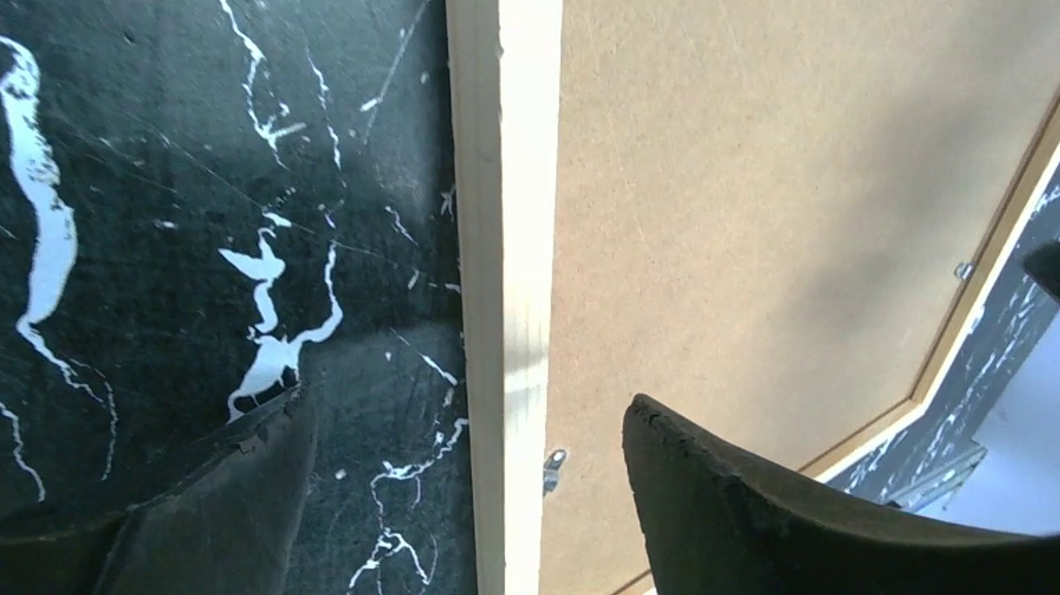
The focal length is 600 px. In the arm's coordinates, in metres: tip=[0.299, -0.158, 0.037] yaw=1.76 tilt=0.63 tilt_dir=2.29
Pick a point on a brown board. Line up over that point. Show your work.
Brown board: at (797, 131)
Going straight down, the gripper lands at: (424, 357)
Offset right in the picture ≈ 0.127 m
Offset up in the picture ≈ 0.048 m
Picture right, in the arm's axes = (cos(yaw), sin(yaw)) = (cos(1.76), sin(1.76)) = (-0.188, 0.982)
Picture up, in the arm's axes = (-sin(yaw), cos(yaw)) = (-0.982, -0.188)
Move = offset right × picture right + offset up × picture up = 0.127 × (-0.188, 0.982) + 0.048 × (-0.982, -0.188) = (-0.071, 0.116) m
New position = tip + move = (0.299, -0.158) + (-0.071, 0.116) = (0.228, -0.042) m
Length of the move = √((-0.071)² + 0.116²) = 0.136 m
Already lined up (within 0.02 m)? 0.136 ≥ 0.02, so no
